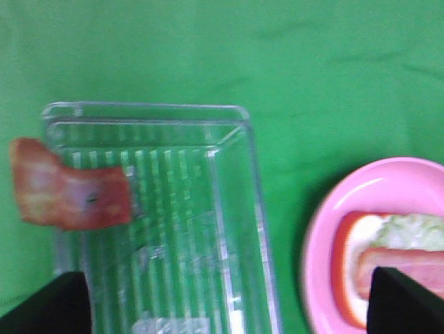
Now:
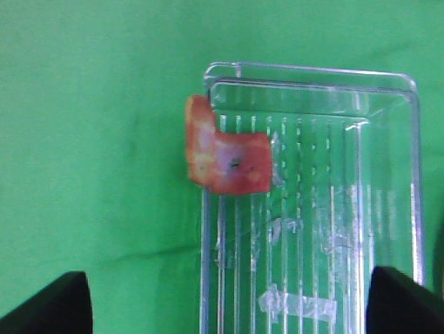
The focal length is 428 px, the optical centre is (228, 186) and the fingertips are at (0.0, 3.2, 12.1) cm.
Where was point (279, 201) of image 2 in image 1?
[141, 230]
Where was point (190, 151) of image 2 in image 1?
[19, 193]
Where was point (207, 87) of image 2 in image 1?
[44, 128]
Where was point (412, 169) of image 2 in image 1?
[254, 190]
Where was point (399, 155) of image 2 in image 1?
[248, 178]
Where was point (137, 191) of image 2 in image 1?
out of view
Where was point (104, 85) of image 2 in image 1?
out of view
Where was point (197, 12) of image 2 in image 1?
[36, 55]
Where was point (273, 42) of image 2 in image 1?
[121, 80]
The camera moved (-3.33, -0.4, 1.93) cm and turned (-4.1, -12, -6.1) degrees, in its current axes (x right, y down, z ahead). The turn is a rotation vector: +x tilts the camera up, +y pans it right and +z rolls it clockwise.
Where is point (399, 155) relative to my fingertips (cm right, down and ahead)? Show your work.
Match in image 1: (248, 178)
Lens distortion: small
Without the rotation = (248, 178) rotated by (4.1, 12, 6.1) degrees = (343, 154)
Disparity in x = 343 - 399 = -56 px
Pixels from centre = 343 - 228 = 115 px
Depth = (focal length * move right - pixels from centre * move ahead) / disparity = (428 * (-3.33) - 115 * 1.93) / (-56) = (-1425.24 - 221.95) / (-56) = -1647.19 / (-56) = 29.4 cm
Right of the camera = (x - centre x) * depth / focal length = (399 - 228) * 29.4 / 428 = 11.7 cm
Down from the camera = (y - centre y) * depth / focal length = (155 - 186) * 29.4 / 428 = -2.1 cm
From the fingertips = (right, down, depth) - fingertips = (11.7, -2.1, 29.4) - (0.0, 3.2, 12.1) = (11.7, -5.3, 17.3) cm
Would closing now pinch that exact spot? no
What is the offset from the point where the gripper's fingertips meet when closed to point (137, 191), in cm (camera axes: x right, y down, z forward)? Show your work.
Match in image 1: out of view, so can't triangulate
Depth by eye ≈ 28.6 cm
Right of the camera = (x - centre x) * depth / focal length = (137 - 228) * 28.6 / 428 = -6.1 cm
Down from the camera = (y - centre y) * depth / focal length = (191 - 186) * 28.6 / 428 = 0.3 cm
From the fingertips = (right, down, depth) - fingertips = (-6.1, 0.3, 28.6) - (0.0, 3.2, 12.1) = (-6.1, -2.9, 16.5) cm
Would closing now pinch that exact spot? no
